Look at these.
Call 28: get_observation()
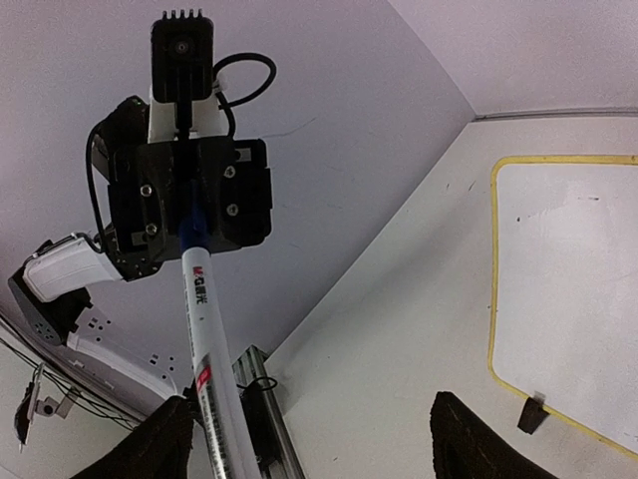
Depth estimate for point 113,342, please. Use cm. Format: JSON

{"result_cm": 42.2}

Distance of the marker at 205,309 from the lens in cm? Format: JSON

{"result_cm": 9.5}

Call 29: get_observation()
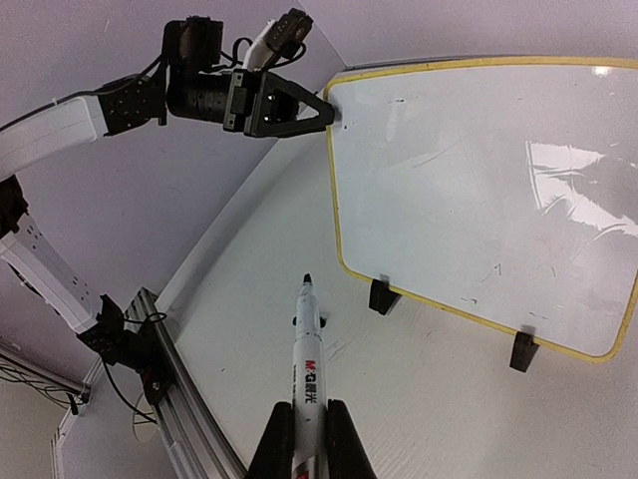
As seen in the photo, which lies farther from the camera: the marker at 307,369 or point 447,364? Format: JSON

{"result": "point 447,364"}

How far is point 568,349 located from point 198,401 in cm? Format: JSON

{"result_cm": 45.6}

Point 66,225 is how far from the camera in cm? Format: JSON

{"result_cm": 56.9}

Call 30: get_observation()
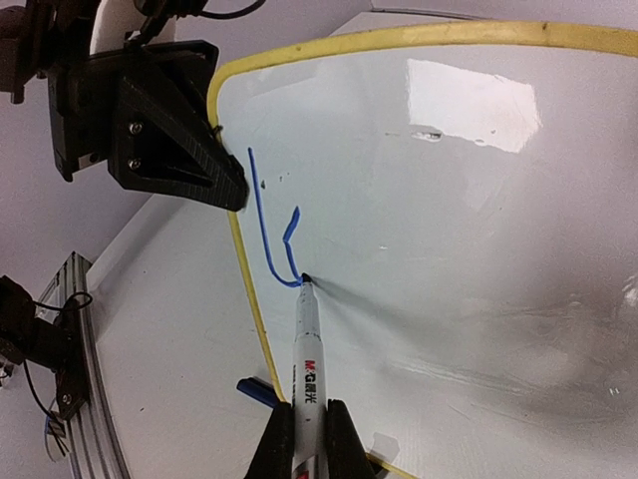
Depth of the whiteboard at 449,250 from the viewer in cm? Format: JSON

{"result_cm": 9.4}

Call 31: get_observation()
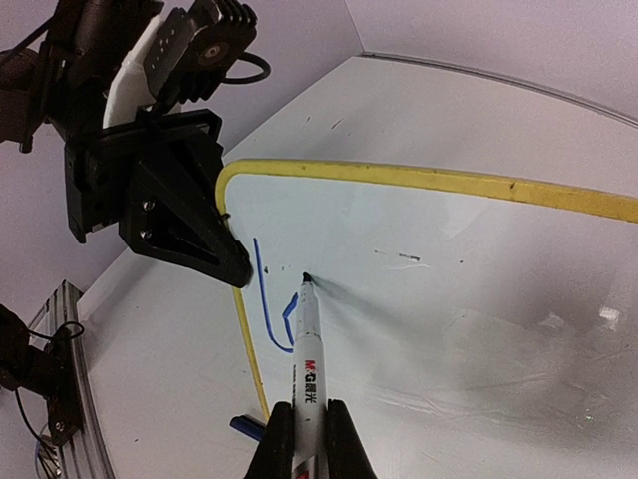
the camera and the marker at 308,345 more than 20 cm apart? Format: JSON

{"result": false}

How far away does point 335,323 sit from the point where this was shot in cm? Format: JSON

{"result_cm": 14.2}

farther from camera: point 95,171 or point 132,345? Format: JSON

{"result": "point 132,345"}

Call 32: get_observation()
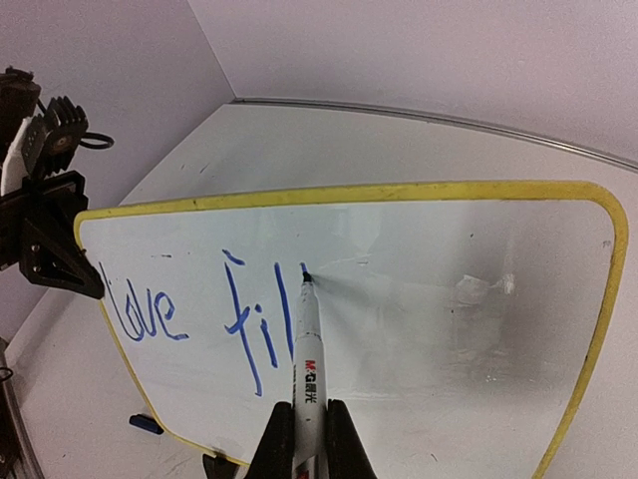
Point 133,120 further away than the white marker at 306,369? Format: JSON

{"result": true}

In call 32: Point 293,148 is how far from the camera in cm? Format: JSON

{"result_cm": 51.6}

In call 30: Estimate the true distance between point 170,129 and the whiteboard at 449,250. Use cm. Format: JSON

{"result_cm": 12.0}

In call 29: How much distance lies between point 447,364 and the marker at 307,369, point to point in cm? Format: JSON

{"result_cm": 23.7}

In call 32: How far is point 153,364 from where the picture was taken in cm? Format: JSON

{"result_cm": 21.5}

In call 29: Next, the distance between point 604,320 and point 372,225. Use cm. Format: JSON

{"result_cm": 23.0}

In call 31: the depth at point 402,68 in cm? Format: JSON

{"result_cm": 53.0}

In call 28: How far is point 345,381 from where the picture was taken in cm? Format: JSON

{"result_cm": 48.3}

